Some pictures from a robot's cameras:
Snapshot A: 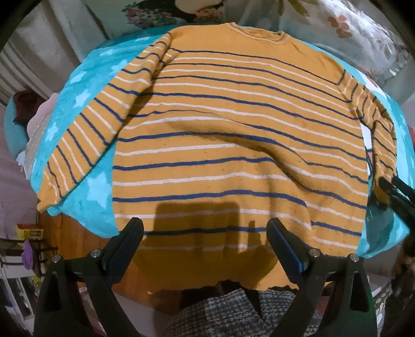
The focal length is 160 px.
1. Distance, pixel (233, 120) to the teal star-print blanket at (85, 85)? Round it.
14 inches
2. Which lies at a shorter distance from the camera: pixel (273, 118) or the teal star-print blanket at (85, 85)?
Pixel (273, 118)
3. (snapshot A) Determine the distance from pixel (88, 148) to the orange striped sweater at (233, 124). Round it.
9 inches
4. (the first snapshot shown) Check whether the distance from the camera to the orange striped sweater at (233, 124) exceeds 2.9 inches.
Yep
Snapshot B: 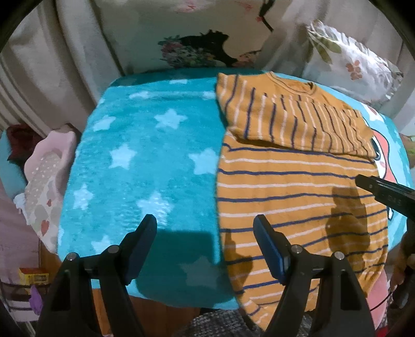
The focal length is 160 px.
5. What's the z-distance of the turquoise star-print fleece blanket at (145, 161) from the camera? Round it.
10 inches
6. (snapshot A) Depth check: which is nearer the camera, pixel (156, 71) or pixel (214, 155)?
Pixel (214, 155)
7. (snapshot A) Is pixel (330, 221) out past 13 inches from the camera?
Nope
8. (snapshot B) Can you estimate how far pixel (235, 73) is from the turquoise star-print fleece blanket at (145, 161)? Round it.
12 inches
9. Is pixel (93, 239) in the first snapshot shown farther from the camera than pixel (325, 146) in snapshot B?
Yep
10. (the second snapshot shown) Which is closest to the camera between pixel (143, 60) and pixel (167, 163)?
Pixel (167, 163)
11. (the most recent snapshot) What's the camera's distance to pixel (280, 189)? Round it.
9 inches
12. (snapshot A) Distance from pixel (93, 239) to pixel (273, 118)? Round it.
52 inches
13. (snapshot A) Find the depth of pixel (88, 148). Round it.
8 inches
